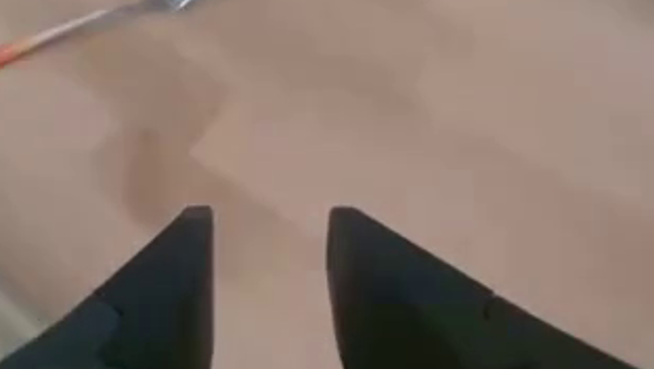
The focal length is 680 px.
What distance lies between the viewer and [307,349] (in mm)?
325

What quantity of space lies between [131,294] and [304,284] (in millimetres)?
263

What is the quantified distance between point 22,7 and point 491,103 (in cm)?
30.2

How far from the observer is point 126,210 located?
35.9 centimetres

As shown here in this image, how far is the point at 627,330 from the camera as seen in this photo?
321mm

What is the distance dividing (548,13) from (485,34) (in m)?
0.035

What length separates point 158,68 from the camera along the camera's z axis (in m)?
0.398

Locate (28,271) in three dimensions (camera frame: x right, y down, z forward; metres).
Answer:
(-0.160, 0.047, 0.347)

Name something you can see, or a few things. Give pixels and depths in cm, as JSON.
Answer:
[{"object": "fork", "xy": [93, 17], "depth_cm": 41.8}]

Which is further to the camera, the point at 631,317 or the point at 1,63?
the point at 1,63

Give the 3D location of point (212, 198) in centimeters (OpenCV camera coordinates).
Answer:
(-6.2, 0.7, 36.0)

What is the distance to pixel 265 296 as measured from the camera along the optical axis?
33.6cm

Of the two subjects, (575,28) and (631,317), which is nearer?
(631,317)

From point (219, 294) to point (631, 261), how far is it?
188 millimetres

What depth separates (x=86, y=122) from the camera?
384 mm

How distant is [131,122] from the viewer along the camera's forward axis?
38.3cm

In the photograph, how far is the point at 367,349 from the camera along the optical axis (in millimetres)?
93
